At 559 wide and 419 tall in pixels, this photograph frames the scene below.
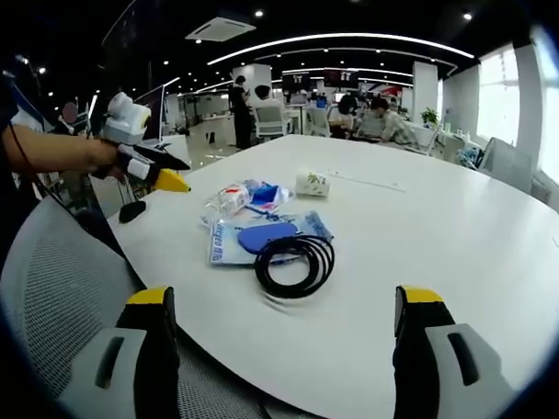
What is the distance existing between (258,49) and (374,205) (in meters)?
5.92

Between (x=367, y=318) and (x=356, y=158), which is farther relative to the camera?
(x=356, y=158)

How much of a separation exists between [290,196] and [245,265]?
0.25 metres

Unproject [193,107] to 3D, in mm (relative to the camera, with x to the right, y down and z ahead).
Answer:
(-2651, -3096, 4941)

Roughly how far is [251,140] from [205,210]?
353.7 cm

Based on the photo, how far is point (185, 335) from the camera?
0.646 feet

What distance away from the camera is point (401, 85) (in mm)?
3978

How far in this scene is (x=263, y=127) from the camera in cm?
286.9

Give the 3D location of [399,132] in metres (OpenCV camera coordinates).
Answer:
(1.452, -0.927, 1.893)

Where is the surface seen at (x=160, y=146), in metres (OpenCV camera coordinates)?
(-0.471, -0.245, 0.633)

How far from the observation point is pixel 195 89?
4.92 metres

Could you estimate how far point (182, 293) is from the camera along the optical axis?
0.824 ft

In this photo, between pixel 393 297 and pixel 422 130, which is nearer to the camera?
pixel 393 297

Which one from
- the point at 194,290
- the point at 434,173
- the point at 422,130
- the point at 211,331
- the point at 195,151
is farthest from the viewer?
the point at 195,151

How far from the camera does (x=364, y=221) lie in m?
0.39

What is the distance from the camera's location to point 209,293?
25.5 cm

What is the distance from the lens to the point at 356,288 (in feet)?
0.82

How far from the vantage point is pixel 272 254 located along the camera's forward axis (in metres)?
0.30

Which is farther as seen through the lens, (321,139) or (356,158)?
(321,139)

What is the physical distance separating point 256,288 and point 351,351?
0.519 ft

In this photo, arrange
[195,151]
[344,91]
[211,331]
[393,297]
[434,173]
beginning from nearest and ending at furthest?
[211,331]
[393,297]
[434,173]
[344,91]
[195,151]

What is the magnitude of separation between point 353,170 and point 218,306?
603 mm

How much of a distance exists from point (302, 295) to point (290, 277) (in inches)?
1.52
